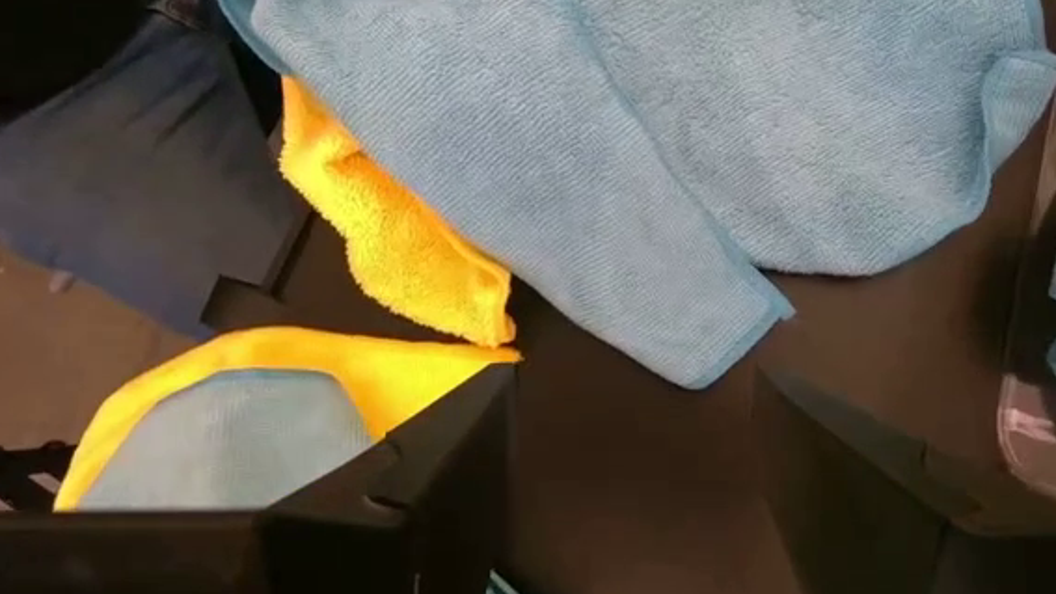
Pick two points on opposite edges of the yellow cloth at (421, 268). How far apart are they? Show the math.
Real span ~ 12.1 cm
Endpoints: (283, 143), (504, 343)
Apparent span = sqrt((504 - 283)**2 + (343 - 143)**2) = 298 px
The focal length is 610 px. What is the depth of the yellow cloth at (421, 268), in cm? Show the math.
Distance = focal length * real span / apparent span = 610 * 12.1 / 298 = 24.8 cm
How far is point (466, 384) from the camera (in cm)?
9.3
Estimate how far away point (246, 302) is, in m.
0.288
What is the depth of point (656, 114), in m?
0.237
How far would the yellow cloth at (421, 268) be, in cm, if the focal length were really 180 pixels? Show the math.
Distance = focal length * real span / apparent span = 180 * 12.1 / 298 = 7.3 cm
